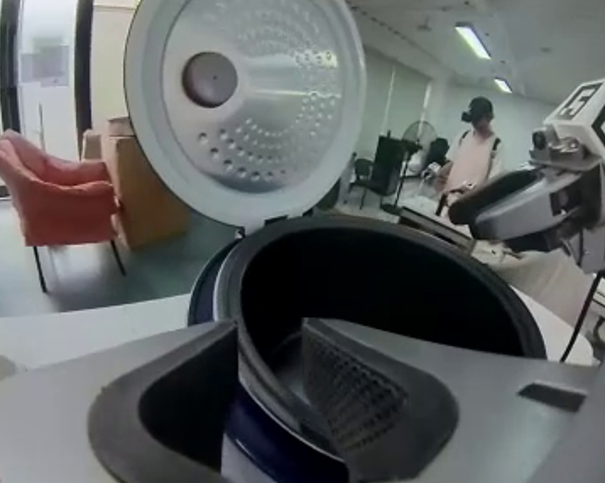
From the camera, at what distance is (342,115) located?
0.937 ft

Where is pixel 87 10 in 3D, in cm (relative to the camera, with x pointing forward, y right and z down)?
(127.4, -199.7, -212.9)

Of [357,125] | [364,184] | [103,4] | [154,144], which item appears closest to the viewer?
[154,144]

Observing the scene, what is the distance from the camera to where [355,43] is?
9.45 inches

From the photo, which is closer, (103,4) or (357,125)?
(357,125)

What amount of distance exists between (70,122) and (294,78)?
2.92 metres

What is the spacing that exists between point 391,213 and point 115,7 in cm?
437.6

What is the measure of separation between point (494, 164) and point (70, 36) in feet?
12.86

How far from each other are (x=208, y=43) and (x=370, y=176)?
4390 mm

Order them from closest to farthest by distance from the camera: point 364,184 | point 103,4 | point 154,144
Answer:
point 154,144
point 103,4
point 364,184

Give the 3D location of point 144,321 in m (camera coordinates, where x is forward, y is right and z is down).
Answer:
(0.378, -0.258, 0.143)

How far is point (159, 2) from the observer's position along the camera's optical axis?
0.11 m

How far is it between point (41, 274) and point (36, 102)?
1.88 m

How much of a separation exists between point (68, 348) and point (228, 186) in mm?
356

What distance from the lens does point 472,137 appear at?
5.854 ft

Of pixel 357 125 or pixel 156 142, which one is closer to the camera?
pixel 156 142

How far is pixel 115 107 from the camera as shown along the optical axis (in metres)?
1.97

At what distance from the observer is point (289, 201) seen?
0.867 feet

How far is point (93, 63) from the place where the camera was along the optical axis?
5.271 ft

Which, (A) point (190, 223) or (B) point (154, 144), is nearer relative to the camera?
(B) point (154, 144)

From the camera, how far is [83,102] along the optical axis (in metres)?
1.73

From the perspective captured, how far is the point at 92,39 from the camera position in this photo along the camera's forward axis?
147.3 centimetres

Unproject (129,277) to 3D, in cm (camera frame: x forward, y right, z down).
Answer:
(137.6, -105.4, 25.9)
